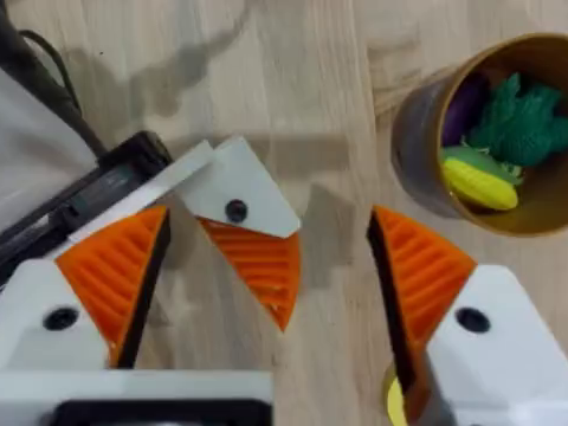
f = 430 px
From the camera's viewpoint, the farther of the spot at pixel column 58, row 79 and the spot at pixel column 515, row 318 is the spot at pixel column 58, row 79.
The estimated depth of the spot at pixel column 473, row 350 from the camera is 12 cm.
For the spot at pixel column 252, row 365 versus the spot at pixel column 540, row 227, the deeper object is the spot at pixel column 252, row 365.
